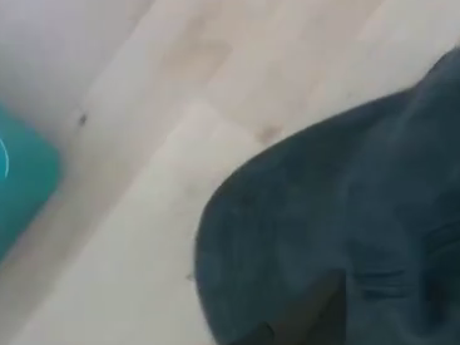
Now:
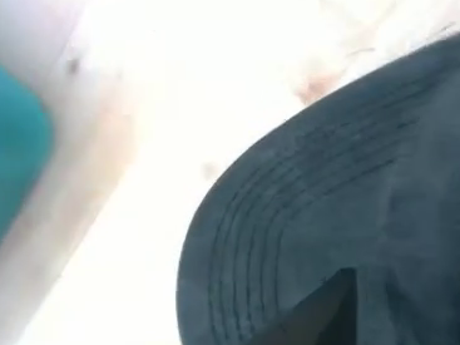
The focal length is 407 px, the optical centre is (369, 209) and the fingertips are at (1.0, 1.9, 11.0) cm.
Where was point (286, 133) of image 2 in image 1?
[269, 155]
